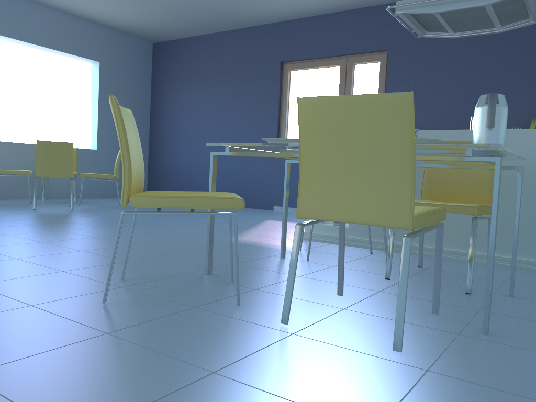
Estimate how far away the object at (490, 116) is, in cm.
179.3
